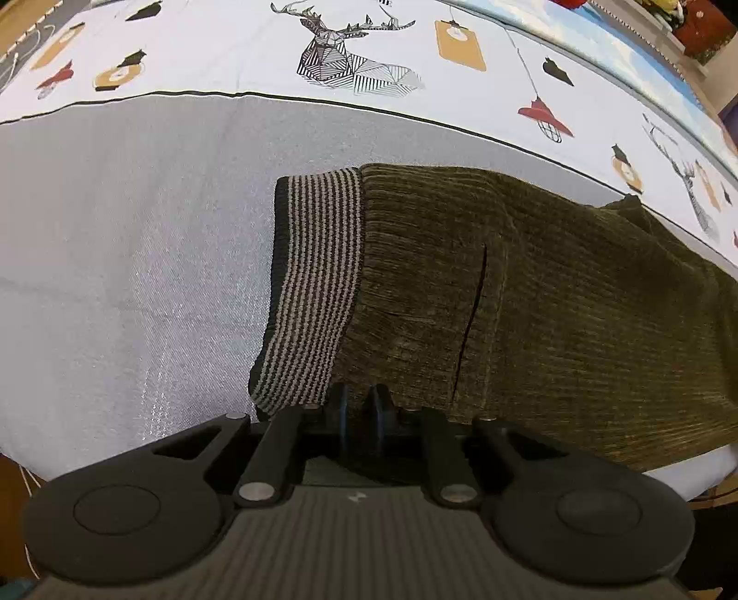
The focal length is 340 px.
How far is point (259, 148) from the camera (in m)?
0.230
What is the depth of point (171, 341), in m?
0.185
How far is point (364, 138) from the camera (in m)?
0.247
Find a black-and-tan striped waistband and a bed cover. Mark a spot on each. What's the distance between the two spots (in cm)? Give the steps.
Black-and-tan striped waistband: at (314, 286), depth ≈ 15.8 cm
Bed cover: at (139, 254), depth ≈ 19.5 cm
Offset across the image ≈ 13.1 cm
Depth offset = 19.5 - 15.8 = 3.7 cm
Distance = √(offset across the image² + depth offset²) = √(13.1² + 3.7²) = 13.6 cm
